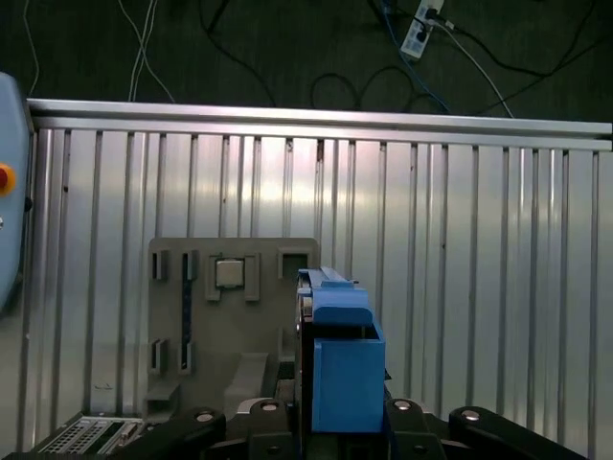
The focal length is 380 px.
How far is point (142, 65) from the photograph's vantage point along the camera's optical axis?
4.315 ft

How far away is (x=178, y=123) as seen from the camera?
1.569ft

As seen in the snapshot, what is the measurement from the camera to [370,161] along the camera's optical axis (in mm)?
484

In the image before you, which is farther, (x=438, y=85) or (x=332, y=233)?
(x=438, y=85)

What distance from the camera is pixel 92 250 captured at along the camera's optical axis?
47.2cm

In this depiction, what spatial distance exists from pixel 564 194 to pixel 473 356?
243 millimetres

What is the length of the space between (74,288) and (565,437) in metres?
0.650

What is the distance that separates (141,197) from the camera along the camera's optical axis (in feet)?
1.565

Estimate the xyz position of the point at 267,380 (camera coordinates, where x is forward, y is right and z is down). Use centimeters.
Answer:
(45.8, -4.4, 17.7)

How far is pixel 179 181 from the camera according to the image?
0.478 m

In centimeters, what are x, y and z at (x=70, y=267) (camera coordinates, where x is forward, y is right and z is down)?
(47.1, -29.2, 4.2)

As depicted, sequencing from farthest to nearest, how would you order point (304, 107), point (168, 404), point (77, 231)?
point (304, 107)
point (77, 231)
point (168, 404)

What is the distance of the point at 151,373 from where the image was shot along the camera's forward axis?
1.447 ft

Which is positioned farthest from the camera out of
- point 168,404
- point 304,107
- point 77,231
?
point 304,107

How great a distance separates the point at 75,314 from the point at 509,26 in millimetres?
1587

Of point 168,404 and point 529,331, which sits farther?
point 529,331

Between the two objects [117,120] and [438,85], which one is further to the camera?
[438,85]

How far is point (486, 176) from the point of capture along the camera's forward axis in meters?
0.487

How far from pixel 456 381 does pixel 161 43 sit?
1.382 metres

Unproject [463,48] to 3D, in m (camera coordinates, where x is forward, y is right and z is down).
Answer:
(1.336, 0.563, -0.660)

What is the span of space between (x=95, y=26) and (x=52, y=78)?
0.776 feet

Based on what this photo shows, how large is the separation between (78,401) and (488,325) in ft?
1.717

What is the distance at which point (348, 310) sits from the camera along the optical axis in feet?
0.373
